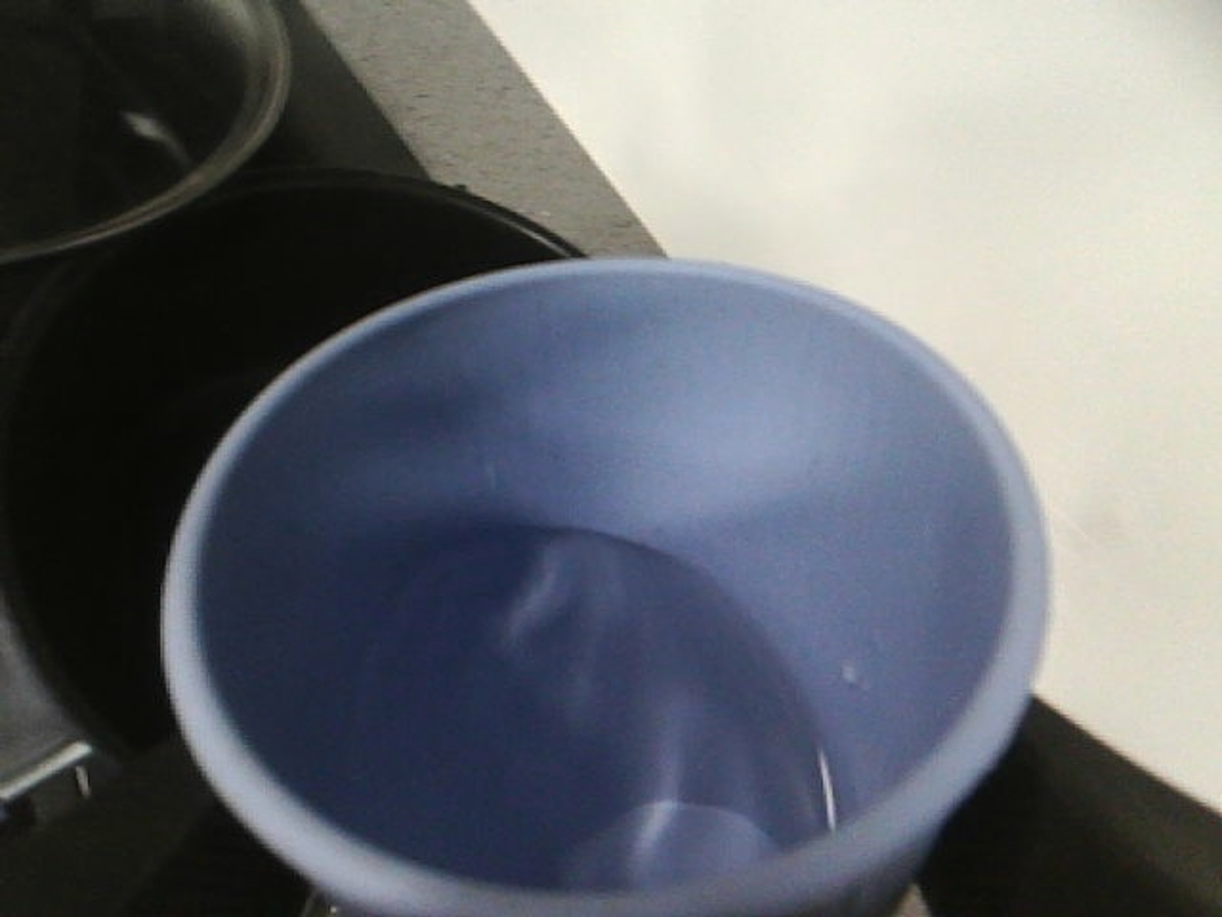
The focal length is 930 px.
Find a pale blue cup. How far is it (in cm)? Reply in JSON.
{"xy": [608, 587], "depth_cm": 15.8}
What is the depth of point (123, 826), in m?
0.078
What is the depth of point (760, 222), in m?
0.444
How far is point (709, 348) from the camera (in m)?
0.143
